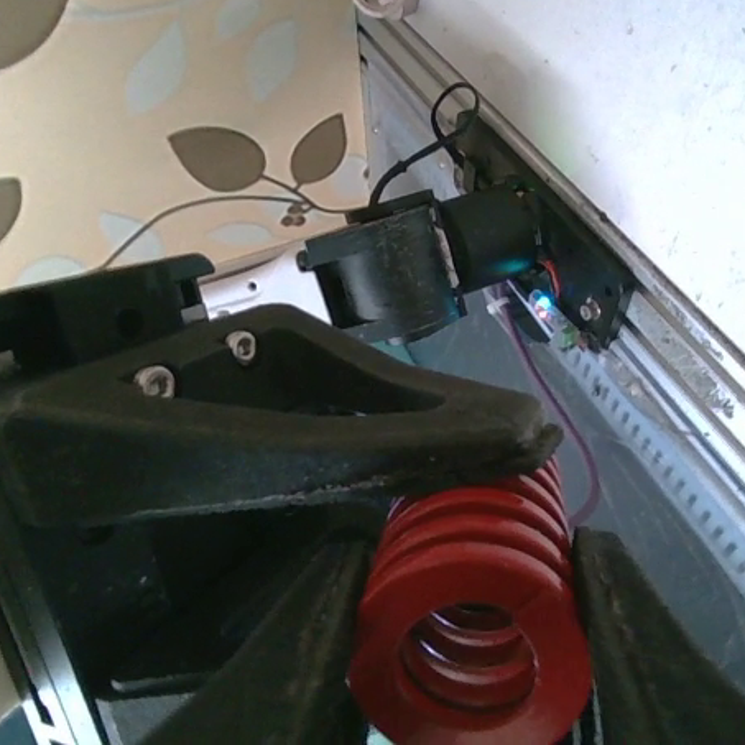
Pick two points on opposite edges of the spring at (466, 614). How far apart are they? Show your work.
Physical span ~ 2.7 cm
Opposite edges: (358, 631), (572, 598)
Apparent span = sqrt((572 - 358)**2 + (631 - 598)**2) = 217 px
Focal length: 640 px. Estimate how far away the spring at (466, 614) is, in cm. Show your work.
Distance from the camera = focal length * physical span / apparent span = 640 * 2.7 / 217 = 8.0 cm
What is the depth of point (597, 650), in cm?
7.0
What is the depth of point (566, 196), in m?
0.395
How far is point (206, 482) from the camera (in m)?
0.097
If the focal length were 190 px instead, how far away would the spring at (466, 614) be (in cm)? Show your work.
Distance from the camera = focal length * physical span / apparent span = 190 * 2.7 / 217 = 2.4 cm
